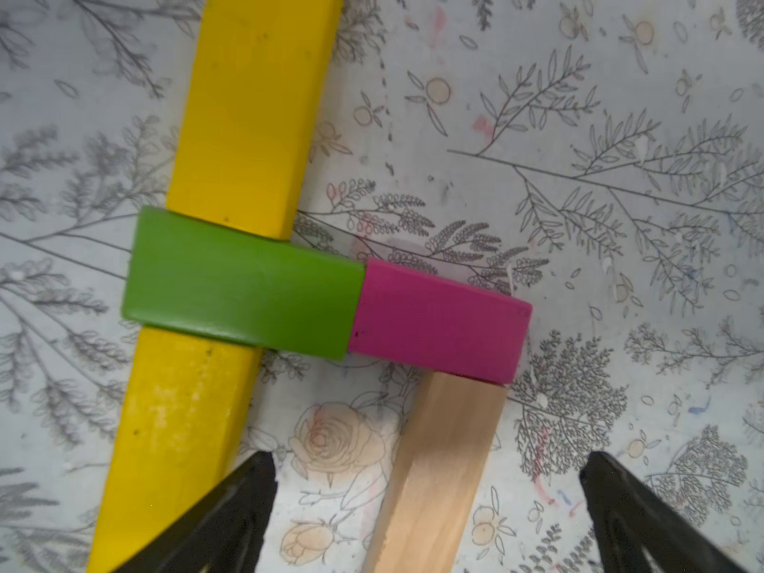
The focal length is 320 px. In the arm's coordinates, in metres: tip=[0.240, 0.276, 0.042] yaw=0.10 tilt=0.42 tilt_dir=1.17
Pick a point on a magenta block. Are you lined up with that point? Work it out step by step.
Magenta block: pixel (442, 325)
Where the gripper would land: (420, 435)
Gap right in the image: about 0.007 m
Gap up in the image: about 0.038 m
Image right, in the arm's axes = (cos(yaw), sin(yaw)) = (cos(0.10), sin(0.10)) = (0.995, 0.100)
Image up, in the arm's axes = (-sin(yaw), cos(yaw)) = (-0.100, 0.995)
Move = gap right * image right + gap up * image up = 0.007 * (0.995, 0.100) + 0.038 * (-0.100, 0.995) = (0.003, 0.039) m
Target = tip + move = (0.240, 0.276) + (0.003, 0.039) = (0.243, 0.315) m
Distance to move = sqrt(0.003^2 + 0.039^2) = 0.039 m
Lined up (within 0.02 m)? 0.039 >= 0.02, so no
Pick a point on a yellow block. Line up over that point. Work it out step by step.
Yellow block: pixel (264, 50)
Where the gripper would land: (420, 435)
Gap right in the image: about -0.045 m
Gap up in the image: about 0.110 m
Image right, in the arm's axes = (cos(yaw), sin(yaw)) = (cos(0.10), sin(0.10)) = (0.995, 0.100)
Image up, in the arm's axes = (-sin(yaw), cos(yaw)) = (-0.100, 0.995)
Move = gap right * image right + gap up * image up = -0.045 * (0.995, 0.100) + 0.110 * (-0.100, 0.995) = (-0.056, 0.105) m
Target = tip + move = (0.240, 0.276) + (-0.056, 0.105) = (0.184, 0.381) m
Distance to move = sqrt((-0.056)^2 + 0.105^2) = 0.119 m
Lined up to begin with (within 0.02 m)? 0.119 >= 0.02, so no
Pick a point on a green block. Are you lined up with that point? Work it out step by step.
Green block: pixel (222, 283)
Where the gripper would land: (420, 435)
Gap right in the image: about -0.058 m
Gap up in the image: about 0.051 m
Image right, in the arm's axes = (cos(yaw), sin(yaw)) = (cos(0.10), sin(0.10)) = (0.995, 0.100)
Image up, in the arm's axes = (-sin(yaw), cos(yaw)) = (-0.100, 0.995)
Move = gap right * image right + gap up * image up = -0.058 * (0.995, 0.100) + 0.051 * (-0.100, 0.995) = (-0.063, 0.045) m
Target = tip + move = (0.240, 0.276) + (-0.063, 0.045) = (0.177, 0.321) m
Distance to move = sqrt((-0.063)^2 + 0.045^2) = 0.077 m
Lined up (within 0.02 m)? 0.077 >= 0.02, so no
